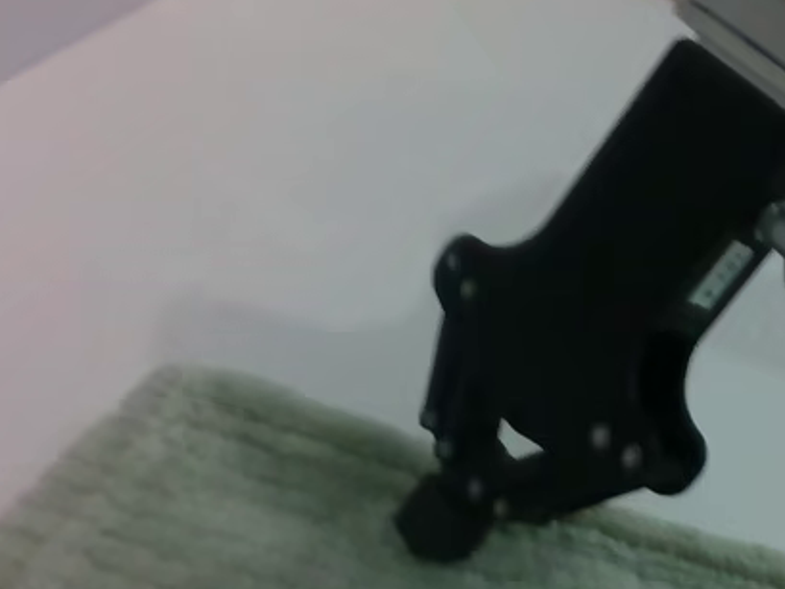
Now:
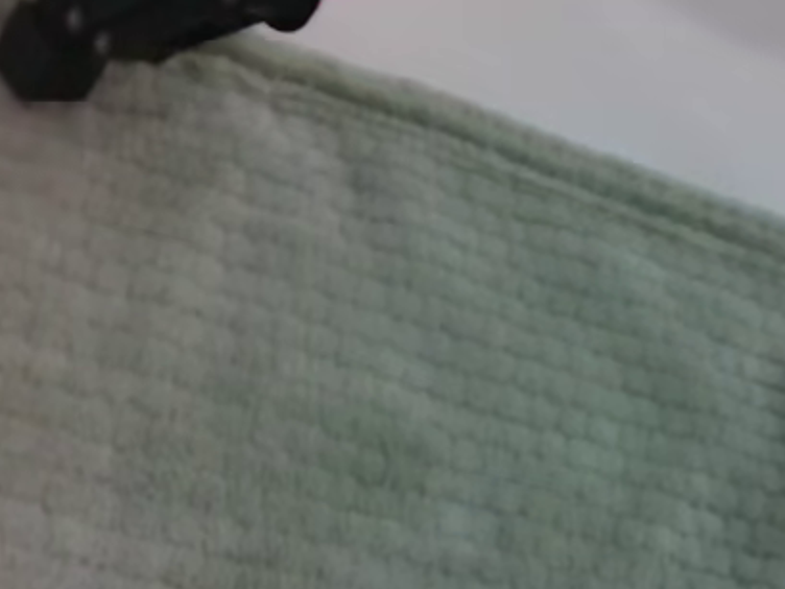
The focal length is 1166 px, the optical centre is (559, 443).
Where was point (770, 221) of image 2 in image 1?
out of view
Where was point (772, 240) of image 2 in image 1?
out of view
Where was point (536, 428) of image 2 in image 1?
out of view
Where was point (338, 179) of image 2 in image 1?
out of view
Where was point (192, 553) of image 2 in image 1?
out of view
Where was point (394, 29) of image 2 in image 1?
[736, 500]
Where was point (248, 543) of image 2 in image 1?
out of view
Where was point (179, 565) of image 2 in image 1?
out of view
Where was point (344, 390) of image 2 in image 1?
out of view
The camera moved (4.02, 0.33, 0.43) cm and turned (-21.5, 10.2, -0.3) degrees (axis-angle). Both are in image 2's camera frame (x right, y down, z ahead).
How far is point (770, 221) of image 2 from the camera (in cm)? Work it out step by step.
In image 1: out of view, so can't triangulate
Depth: about 35.3 cm
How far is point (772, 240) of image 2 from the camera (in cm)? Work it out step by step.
In image 1: out of view, so can't triangulate
Depth: about 35.0 cm
